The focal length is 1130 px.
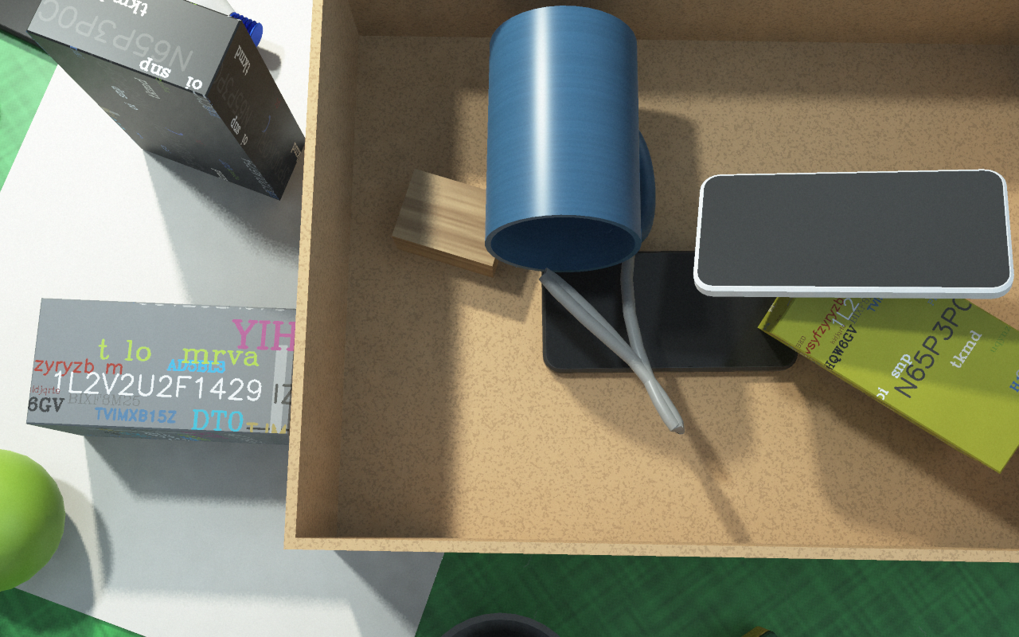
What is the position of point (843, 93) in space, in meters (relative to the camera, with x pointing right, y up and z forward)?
(0.195, 0.131, 0.657)

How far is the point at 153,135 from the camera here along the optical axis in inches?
23.98

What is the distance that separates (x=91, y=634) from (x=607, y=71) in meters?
0.405

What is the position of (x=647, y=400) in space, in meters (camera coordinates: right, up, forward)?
(0.077, -0.045, 0.625)

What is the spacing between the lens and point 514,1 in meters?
0.619

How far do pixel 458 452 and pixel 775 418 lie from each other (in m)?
0.176

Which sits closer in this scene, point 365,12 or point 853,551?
point 853,551

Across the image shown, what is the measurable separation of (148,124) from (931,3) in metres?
0.424

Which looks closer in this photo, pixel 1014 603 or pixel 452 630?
pixel 452 630

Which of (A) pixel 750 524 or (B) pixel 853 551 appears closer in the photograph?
(B) pixel 853 551

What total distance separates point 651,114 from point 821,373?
17.7cm

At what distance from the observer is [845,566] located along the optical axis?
0.613m

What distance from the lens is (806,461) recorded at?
61.8 cm

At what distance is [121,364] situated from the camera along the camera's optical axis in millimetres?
557

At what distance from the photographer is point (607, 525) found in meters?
0.613

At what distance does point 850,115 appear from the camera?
65.5cm

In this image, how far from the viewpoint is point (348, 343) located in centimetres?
63.2
